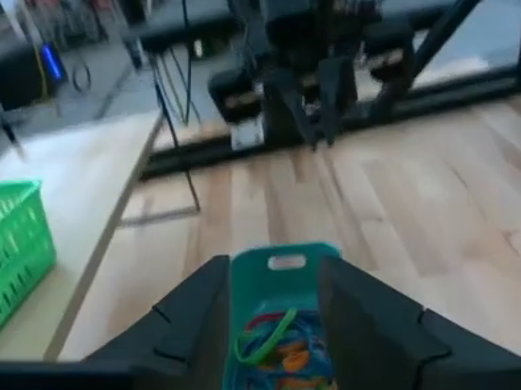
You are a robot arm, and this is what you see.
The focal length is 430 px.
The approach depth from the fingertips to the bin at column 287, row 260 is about 26 cm.
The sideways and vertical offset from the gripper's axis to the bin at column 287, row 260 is 4 cm right and 14 cm down.
